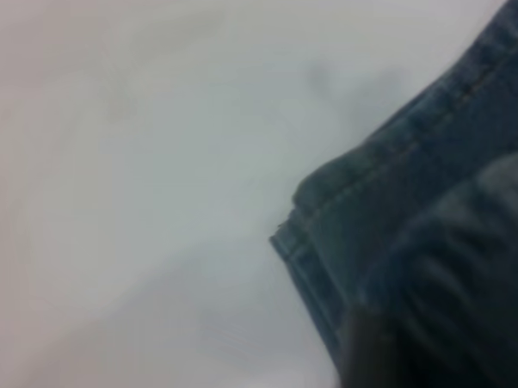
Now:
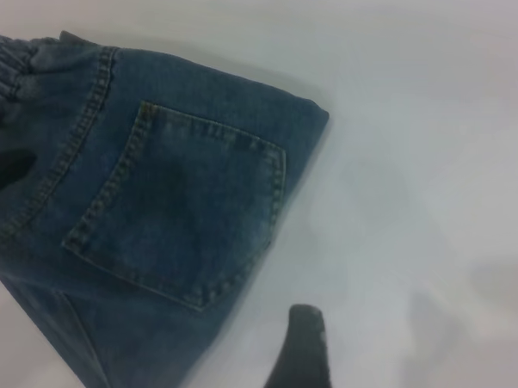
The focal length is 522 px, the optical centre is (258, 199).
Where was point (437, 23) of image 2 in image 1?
out of view
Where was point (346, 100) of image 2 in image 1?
out of view
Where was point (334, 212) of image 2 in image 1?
out of view
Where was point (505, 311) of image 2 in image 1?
out of view
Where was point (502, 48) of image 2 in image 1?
out of view
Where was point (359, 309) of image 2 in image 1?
out of view
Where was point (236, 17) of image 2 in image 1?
out of view
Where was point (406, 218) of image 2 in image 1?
out of view
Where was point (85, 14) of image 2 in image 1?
out of view
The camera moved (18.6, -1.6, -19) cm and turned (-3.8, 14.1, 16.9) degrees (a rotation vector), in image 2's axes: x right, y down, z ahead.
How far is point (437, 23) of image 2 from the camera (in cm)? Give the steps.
Match in image 1: out of view, so can't triangulate
Depth: about 37.1 cm
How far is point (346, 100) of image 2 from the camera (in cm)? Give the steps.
Match in image 1: out of view, so can't triangulate
Depth: about 38.2 cm
